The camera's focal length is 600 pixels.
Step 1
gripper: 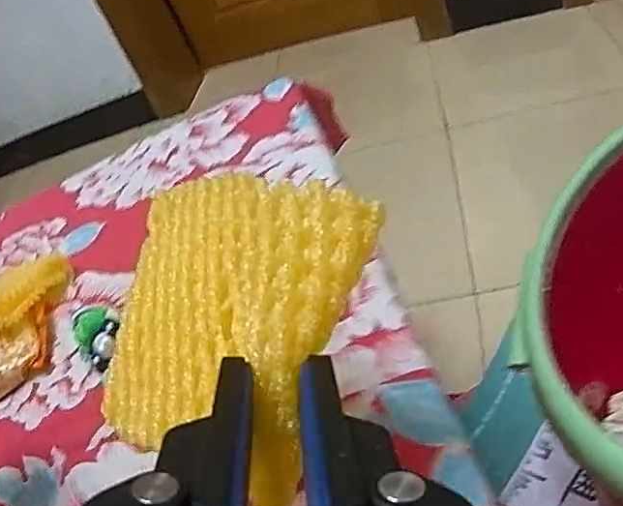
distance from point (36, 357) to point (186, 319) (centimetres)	21.5
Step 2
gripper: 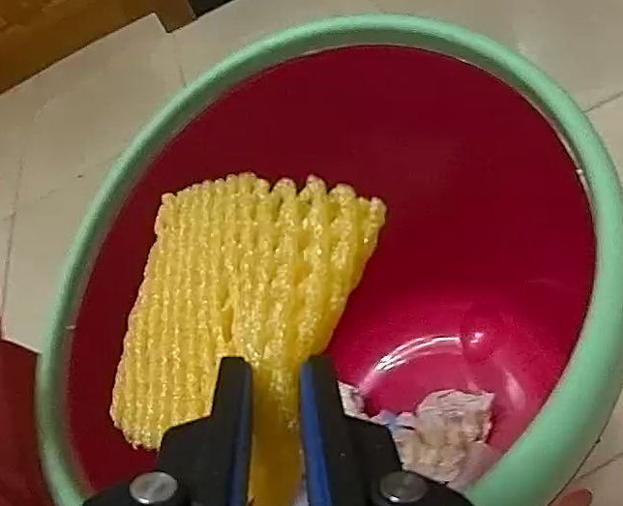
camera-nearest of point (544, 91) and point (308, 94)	point (544, 91)
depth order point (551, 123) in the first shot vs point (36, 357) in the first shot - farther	point (551, 123) in the first shot
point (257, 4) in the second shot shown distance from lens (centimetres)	151.0
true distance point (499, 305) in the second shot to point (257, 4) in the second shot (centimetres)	134.5
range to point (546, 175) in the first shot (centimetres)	110.5
